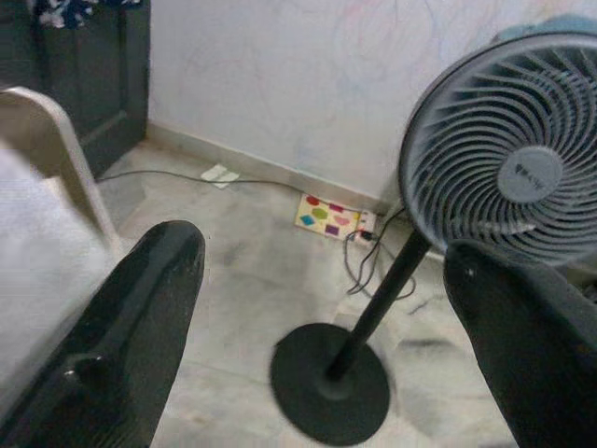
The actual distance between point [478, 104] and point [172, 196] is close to 99.2 centimeters.
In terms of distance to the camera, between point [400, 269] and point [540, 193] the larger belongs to point [400, 269].
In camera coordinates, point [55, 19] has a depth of 64.9 centimeters.
